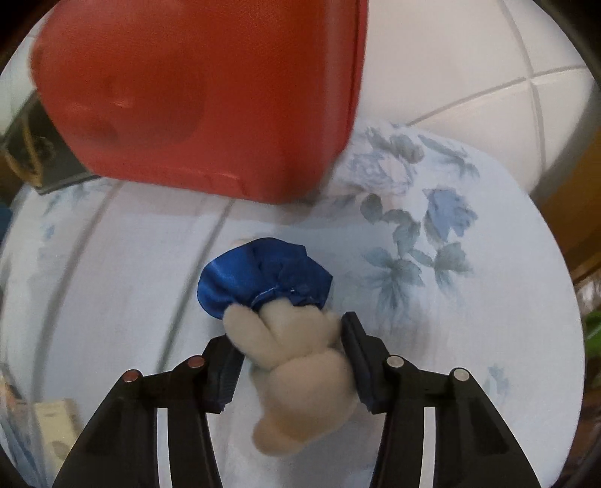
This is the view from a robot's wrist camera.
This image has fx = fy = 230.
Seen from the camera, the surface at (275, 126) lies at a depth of 3.6 inches.
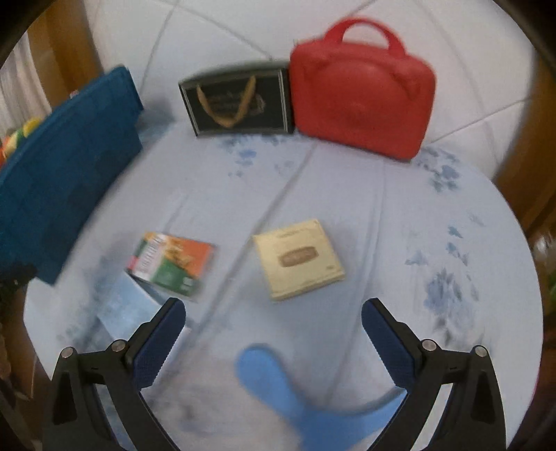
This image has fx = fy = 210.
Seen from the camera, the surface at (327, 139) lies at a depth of 17.3 inches.
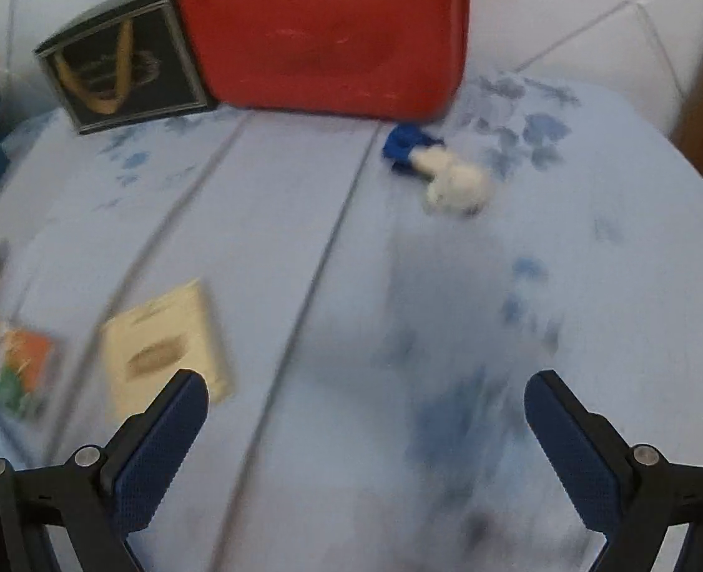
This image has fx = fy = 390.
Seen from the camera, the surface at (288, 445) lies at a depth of 9.2 inches.
